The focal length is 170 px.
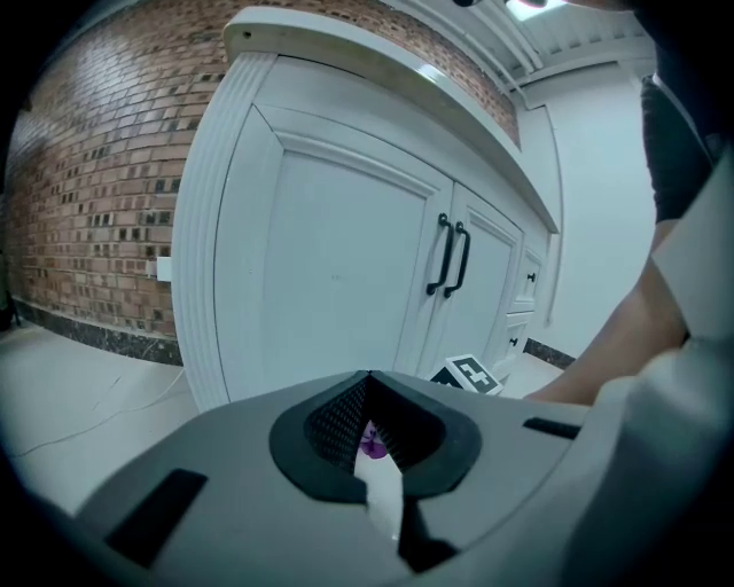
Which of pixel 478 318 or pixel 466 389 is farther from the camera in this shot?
pixel 478 318

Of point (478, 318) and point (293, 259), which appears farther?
point (478, 318)

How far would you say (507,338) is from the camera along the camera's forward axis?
446 millimetres

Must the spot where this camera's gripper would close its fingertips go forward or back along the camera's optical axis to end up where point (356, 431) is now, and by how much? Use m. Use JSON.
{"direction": "back", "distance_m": 0.022}

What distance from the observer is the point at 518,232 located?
34.4cm

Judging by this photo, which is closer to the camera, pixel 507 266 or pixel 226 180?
pixel 226 180

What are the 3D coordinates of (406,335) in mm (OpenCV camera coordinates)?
(60, 72, 257)

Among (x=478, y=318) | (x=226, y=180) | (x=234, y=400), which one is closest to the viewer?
(x=226, y=180)

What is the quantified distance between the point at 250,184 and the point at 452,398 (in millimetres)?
227

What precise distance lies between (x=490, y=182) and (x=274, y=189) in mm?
369

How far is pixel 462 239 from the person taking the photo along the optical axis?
0.260 metres

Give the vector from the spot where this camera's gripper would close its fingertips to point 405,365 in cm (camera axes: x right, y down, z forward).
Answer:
(5.6, 7.5, 16.1)

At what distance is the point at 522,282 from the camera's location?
41.3 centimetres

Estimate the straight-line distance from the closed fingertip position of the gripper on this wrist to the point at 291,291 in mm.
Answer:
124

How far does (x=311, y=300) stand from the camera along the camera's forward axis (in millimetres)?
191

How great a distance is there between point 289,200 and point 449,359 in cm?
24.7

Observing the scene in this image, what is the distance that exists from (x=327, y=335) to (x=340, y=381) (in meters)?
0.121

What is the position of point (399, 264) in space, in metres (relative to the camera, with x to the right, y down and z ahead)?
(0.043, -0.032, 0.227)

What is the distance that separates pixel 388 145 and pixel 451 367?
275 mm

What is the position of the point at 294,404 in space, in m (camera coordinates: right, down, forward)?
(-0.032, 0.051, 0.065)

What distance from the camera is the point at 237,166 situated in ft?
0.406

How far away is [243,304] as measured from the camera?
0.157 meters

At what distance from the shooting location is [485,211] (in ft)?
0.896

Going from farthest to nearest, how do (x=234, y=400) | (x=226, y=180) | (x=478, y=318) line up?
1. (x=478, y=318)
2. (x=234, y=400)
3. (x=226, y=180)

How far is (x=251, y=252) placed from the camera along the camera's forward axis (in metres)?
0.151

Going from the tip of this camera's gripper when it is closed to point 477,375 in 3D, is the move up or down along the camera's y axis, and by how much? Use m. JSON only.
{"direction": "down", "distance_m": 0.049}

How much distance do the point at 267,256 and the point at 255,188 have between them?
6.9 cm
